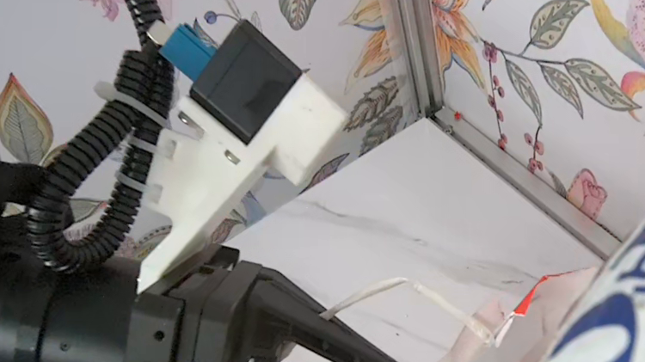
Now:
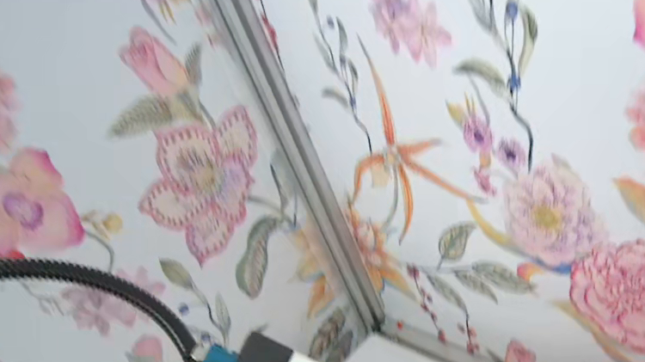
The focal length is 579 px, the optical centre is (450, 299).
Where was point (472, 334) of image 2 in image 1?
[539, 150]
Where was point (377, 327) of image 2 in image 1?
[431, 111]
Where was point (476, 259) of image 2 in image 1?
[573, 53]
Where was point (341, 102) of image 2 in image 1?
out of view
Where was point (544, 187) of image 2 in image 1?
out of view
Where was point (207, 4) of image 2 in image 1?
out of view
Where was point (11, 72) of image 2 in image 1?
out of view
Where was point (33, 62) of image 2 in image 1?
out of view
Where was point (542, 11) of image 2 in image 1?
out of view
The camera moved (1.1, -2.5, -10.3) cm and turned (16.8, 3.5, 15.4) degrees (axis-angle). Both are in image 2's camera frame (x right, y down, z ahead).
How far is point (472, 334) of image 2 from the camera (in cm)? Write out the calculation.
In image 1: (539, 150)
Lens distortion: small, but non-square pixels can throw off triangulation
Depth ≈ 78.8 cm
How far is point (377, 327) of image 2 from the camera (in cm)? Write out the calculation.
In image 1: (431, 111)
Lens distortion: small, but non-square pixels can throw off triangulation
Depth ≈ 92.4 cm
